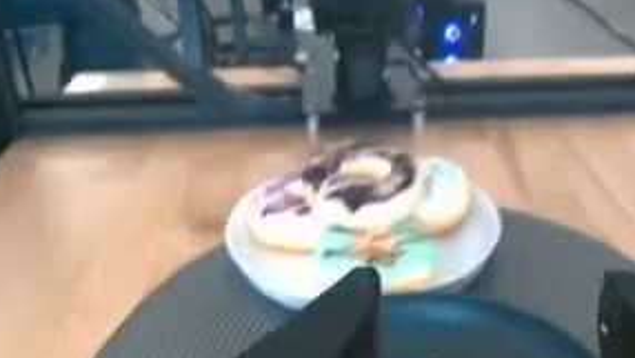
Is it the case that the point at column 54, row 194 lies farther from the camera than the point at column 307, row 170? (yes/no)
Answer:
Yes.
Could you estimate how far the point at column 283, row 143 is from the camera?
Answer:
The estimated depth of the point at column 283, row 143 from the camera is 718 mm.
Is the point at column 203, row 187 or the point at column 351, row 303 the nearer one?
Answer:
Comparing how far the point at column 203, row 187 and the point at column 351, row 303 are from the camera, the nearer is the point at column 351, row 303.
